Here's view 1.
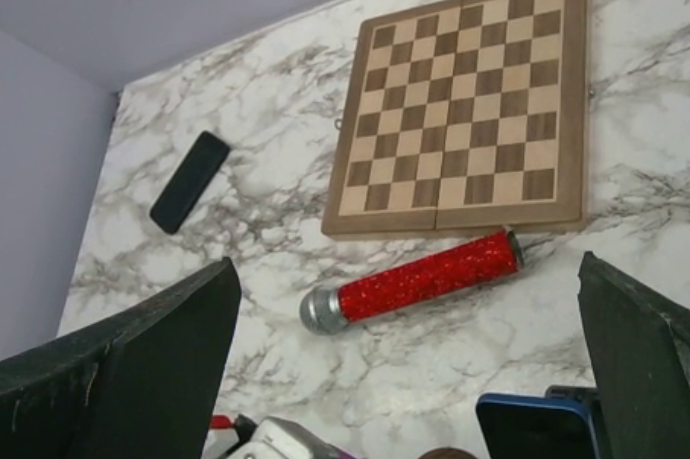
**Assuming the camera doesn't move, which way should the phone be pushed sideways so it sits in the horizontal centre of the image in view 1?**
Left.

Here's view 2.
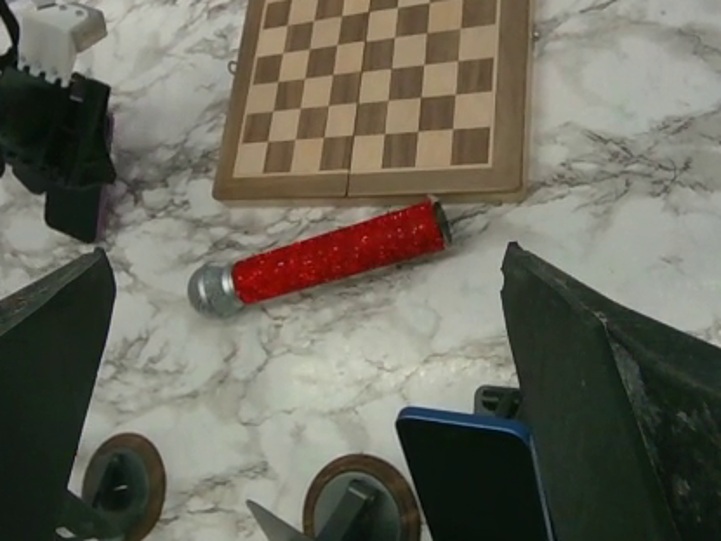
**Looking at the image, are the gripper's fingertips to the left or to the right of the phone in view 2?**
Left.

